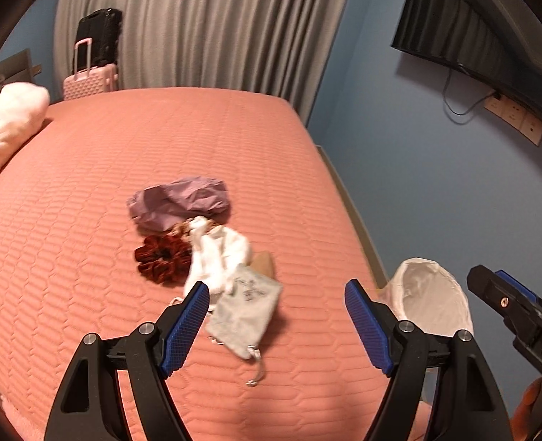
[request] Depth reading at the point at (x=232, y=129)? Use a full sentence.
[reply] The z-distance from the camera to the point at (x=232, y=129) is 65.3cm.
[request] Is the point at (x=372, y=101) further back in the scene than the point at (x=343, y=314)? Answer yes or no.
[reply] Yes
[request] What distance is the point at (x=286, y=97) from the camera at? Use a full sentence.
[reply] The camera is separated from the point at (x=286, y=97) by 149.6cm.
